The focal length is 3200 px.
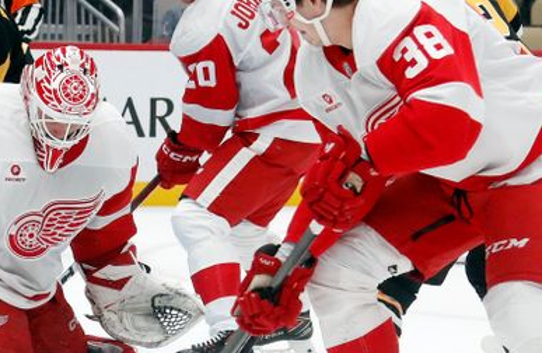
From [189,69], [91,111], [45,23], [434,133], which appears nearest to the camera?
[434,133]

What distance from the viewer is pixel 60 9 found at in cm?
1605

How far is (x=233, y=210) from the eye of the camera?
27.3 feet

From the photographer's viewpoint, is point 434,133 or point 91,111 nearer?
point 434,133

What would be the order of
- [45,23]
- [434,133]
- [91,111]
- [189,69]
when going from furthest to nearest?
1. [45,23]
2. [189,69]
3. [91,111]
4. [434,133]

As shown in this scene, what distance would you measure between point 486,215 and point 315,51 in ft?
1.36

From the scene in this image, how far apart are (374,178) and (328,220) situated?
0.11 meters

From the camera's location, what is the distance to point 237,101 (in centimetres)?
824

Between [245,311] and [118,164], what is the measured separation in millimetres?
1113

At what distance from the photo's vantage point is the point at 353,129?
5607 millimetres

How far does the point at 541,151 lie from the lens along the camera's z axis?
219 inches

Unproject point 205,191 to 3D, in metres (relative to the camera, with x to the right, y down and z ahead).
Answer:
(-0.17, 0.04, 8.25)

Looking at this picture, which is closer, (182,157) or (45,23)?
(182,157)

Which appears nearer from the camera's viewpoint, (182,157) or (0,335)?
(0,335)

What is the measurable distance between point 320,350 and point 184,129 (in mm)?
1097

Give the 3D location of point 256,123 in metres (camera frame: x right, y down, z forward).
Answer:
(-0.04, -0.14, 8.27)

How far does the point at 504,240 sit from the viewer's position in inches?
215

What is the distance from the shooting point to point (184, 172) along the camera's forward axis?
837cm

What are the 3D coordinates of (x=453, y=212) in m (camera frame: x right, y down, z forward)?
(0.33, 0.06, 5.76)

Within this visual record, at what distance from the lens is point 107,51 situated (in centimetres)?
1518

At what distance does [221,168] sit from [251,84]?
0.77ft

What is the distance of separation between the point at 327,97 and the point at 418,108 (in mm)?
531

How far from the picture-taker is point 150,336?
23.7 feet
